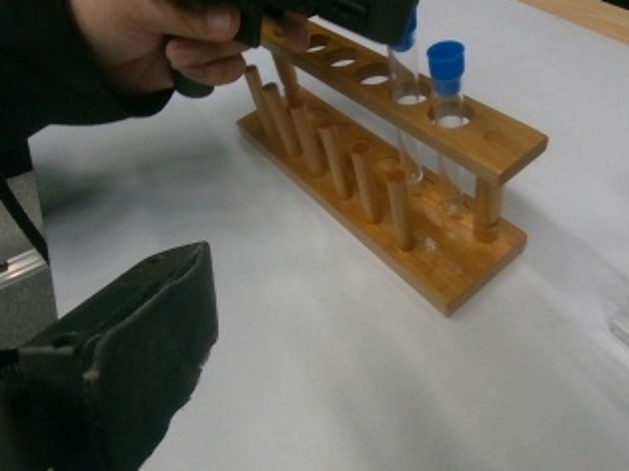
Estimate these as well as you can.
Depth reading at the blue cap @ [445, 53]?
18.7 cm
How wide does the blue cap @ [445, 53] measure?
1.5 cm
Please, the length of the blue cap @ [445, 53]?
2.2 cm
